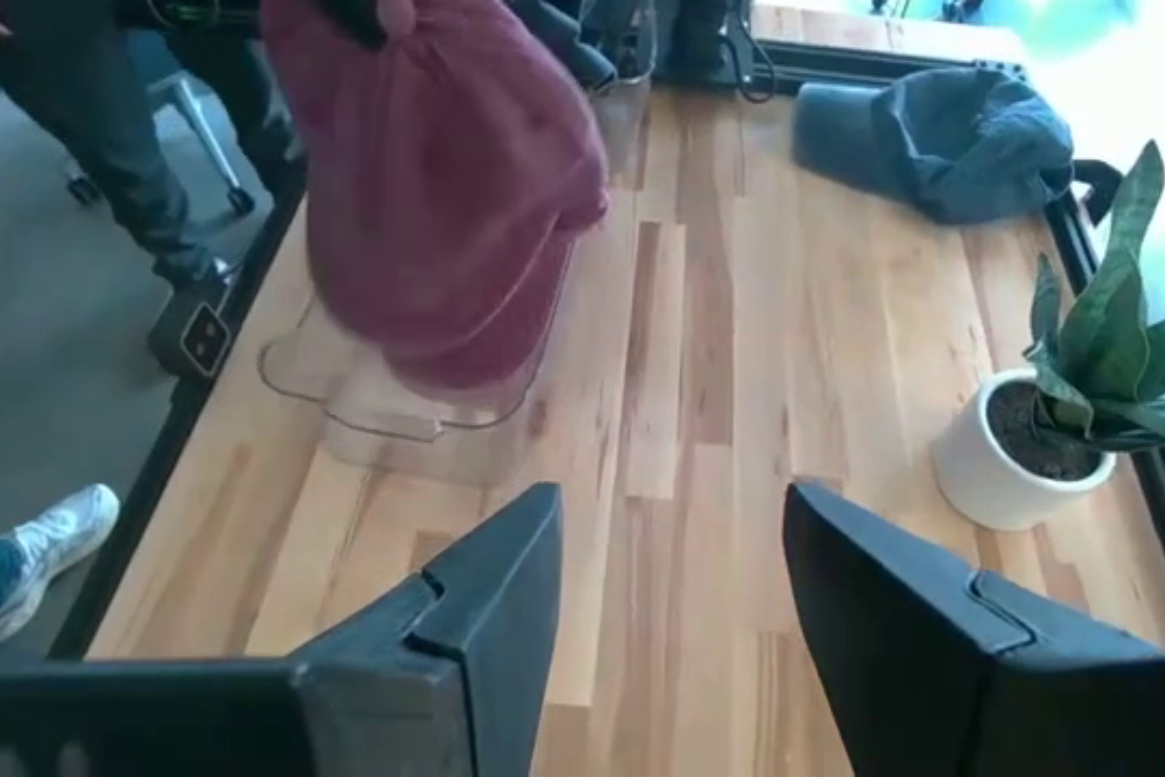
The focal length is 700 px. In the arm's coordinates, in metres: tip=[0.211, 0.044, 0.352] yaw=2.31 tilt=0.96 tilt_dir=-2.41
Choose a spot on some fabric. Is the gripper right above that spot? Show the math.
Fabric: at (445, 126)
Going straight down, the gripper lands at: (628, 774)
Gap right in the picture ≈ -0.088 m
Gap up in the picture ≈ 0.230 m
Picture right, in the arm's axes = (cos(yaw), sin(yaw)) = (cos(2.31), sin(2.31)) = (-0.674, 0.739)
Picture up, in the arm's axes = (-sin(yaw), cos(yaw)) = (-0.739, -0.674)
Move = gap right * picture right + gap up * picture up = -0.088 * (-0.674, 0.739) + 0.230 * (-0.739, -0.674) = (-0.111, -0.220) m
Target = tip + move = (0.211, 0.044) + (-0.111, -0.220) = (0.100, -0.176) m
Distance to move = sqrt((-0.111)^2 + (-0.220)^2) = 0.246 m
Lined up (within 0.02 m)? 0.246 >= 0.02, so no
